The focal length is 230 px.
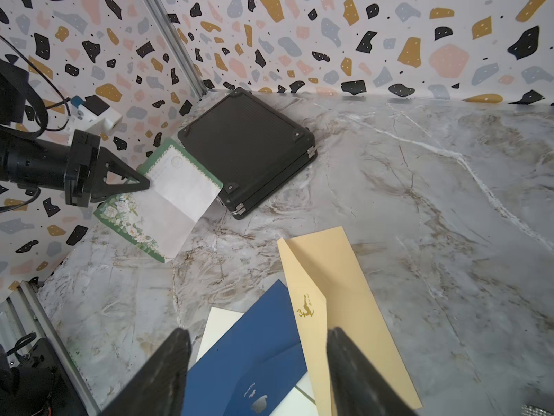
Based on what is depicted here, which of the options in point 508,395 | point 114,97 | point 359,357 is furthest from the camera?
point 114,97

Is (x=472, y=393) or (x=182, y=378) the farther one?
(x=472, y=393)

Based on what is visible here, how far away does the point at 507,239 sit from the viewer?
1.062ft

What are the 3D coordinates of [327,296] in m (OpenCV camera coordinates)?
(0.070, 0.117, 0.341)

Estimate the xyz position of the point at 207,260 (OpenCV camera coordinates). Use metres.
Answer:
(-0.130, 0.092, 0.425)

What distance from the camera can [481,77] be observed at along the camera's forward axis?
443mm

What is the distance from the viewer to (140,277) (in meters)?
0.447

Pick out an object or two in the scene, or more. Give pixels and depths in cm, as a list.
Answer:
- small gold emblem (306, 306): 30.7 cm

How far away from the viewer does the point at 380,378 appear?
0.071 metres

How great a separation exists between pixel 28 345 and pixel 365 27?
0.875m

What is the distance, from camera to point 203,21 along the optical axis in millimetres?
601

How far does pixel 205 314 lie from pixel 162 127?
615 millimetres

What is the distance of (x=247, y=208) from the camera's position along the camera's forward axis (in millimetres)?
437

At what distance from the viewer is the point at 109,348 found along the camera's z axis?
1.266ft

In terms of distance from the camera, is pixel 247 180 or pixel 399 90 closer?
pixel 247 180

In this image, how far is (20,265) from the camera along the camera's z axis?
0.530 m

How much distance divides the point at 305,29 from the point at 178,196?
42.7cm

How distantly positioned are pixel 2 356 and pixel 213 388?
0.333 m
